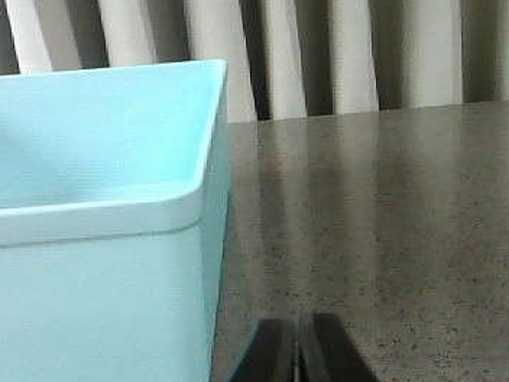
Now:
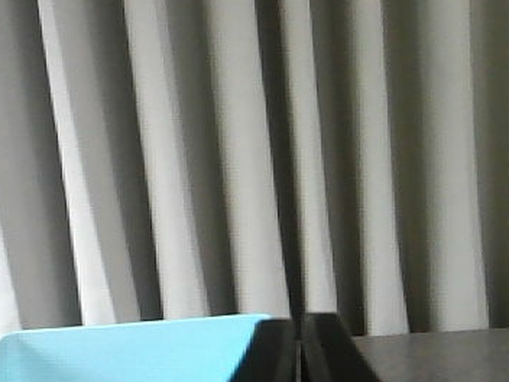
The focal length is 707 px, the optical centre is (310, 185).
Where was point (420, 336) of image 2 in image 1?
[390, 112]
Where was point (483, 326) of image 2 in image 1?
[457, 102]
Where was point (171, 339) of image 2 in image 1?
[113, 88]
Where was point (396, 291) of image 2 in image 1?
[365, 65]
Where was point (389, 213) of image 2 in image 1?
out of view
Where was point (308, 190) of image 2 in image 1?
out of view
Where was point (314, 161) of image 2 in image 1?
out of view
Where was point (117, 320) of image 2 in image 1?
hidden
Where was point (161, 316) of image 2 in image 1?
hidden
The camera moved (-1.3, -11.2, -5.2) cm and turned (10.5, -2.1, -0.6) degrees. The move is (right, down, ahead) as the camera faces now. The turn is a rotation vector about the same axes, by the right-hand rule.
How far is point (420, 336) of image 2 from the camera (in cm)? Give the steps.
Same point in image 1: (390, 112)
Lens distortion: small
Corrected for the turn = (390, 112) rotated by (-10.5, 2.1, 0.6) degrees = (416, 243)
Parallax in y = 243 - 336 = -93 px
Pixels from centre = 243 - 185 = 58 px
Depth = (focal length * move down - pixels from centre * move ahead) / parallax = (707 * (-11.2) - 58 * (-5.2)) / (-93) = (-7918.4 - (-301.6)) / (-93) = -7616.8 / (-93) = 81.9 cm
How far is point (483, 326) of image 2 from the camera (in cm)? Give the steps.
Same point in image 1: (457, 102)
Lens distortion: small
Corrected for the turn = (457, 102) rotated by (-10.5, 2.1, 0.6) degrees = (484, 234)
Parallax in y = 234 - 326 = -92 px
Pixels from centre = 234 - 185 = 49 px
Depth = (focal length * move down - pixels from centre * move ahead) / parallax = (707 * (-11.2) - 49 * (-5.2)) / (-92) = (-7918.4 - (-254.8)) / (-92) = -7663.6 / (-92) = 83.3 cm
